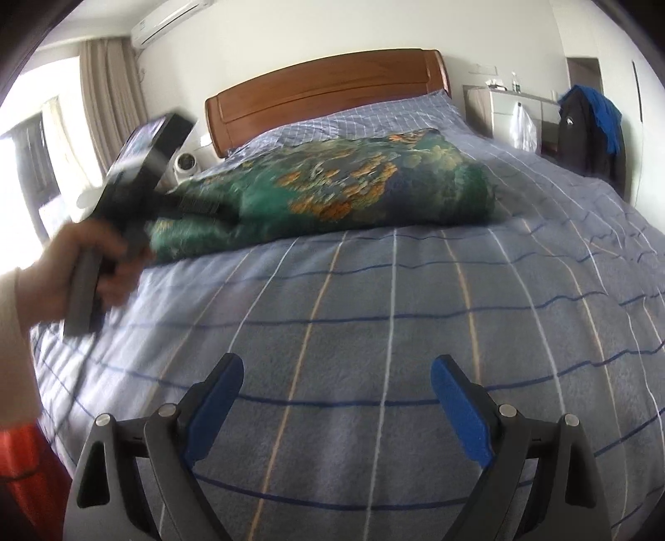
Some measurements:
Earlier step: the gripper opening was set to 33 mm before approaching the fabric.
### Which is nearer in depth, the point at (269, 293) or the point at (421, 212)?
the point at (269, 293)

### How far is the folded cloth at (333, 196) from me, looking through this camera in cm?
25.7cm

### Checking: how far is the bed at (395, 333) from my camera right now in cm?
15.6cm

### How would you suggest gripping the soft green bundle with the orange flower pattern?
Pinch a loose fold or edge

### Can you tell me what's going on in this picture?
A gripper faces a bed with a checked sheet and a green floral cover lying on it, while a hand at the left holds a dark device.

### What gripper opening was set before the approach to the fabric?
33 mm

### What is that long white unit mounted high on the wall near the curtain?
It is a wall-mounted air conditioner.

### Range to the point at (360, 274) in cm?
20.7cm

